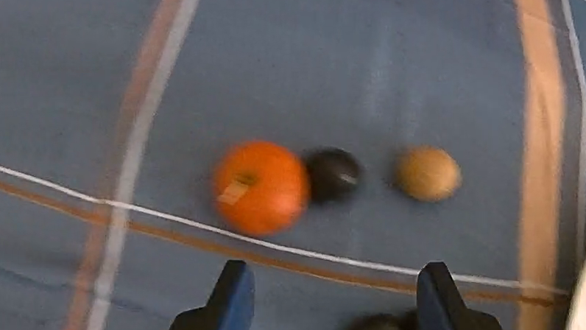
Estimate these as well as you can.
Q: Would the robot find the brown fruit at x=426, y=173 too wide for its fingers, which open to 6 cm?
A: No.
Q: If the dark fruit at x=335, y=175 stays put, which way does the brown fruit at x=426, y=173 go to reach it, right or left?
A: Left.
